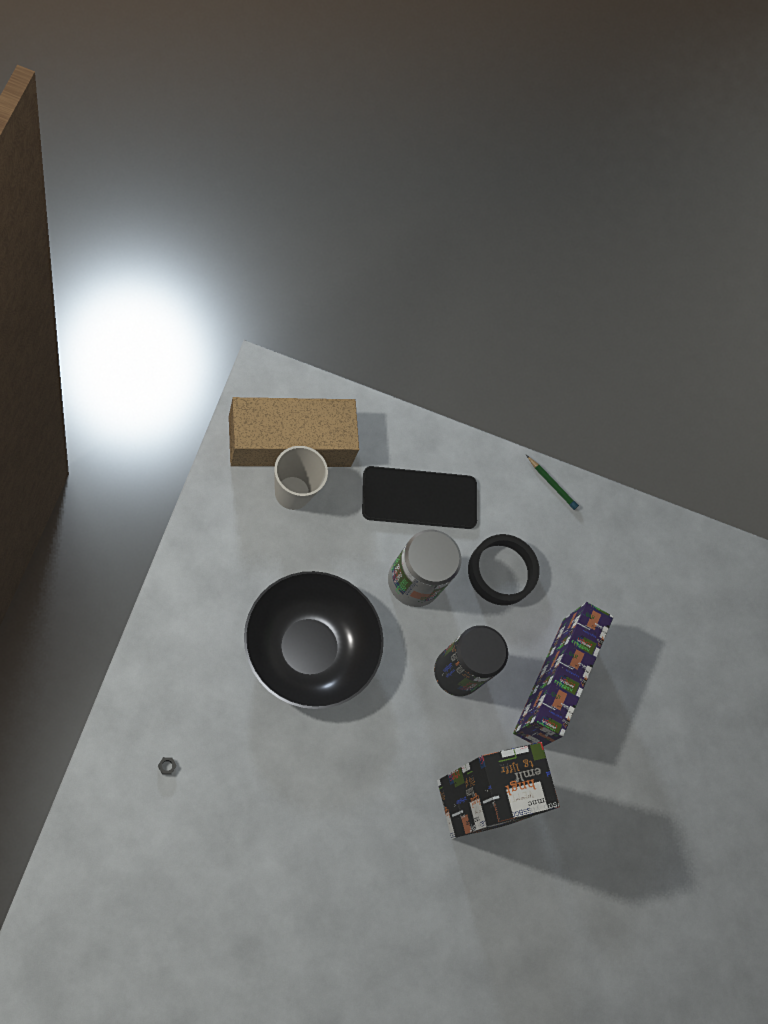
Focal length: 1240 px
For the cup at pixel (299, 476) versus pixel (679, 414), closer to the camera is the cup at pixel (299, 476).
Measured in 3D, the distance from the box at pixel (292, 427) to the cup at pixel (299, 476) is 0.07 metres.
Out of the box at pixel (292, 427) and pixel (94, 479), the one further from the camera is pixel (94, 479).
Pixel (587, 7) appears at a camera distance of 3.16 metres.
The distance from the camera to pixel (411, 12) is 3.04 metres.
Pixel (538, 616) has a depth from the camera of 1.68 metres.
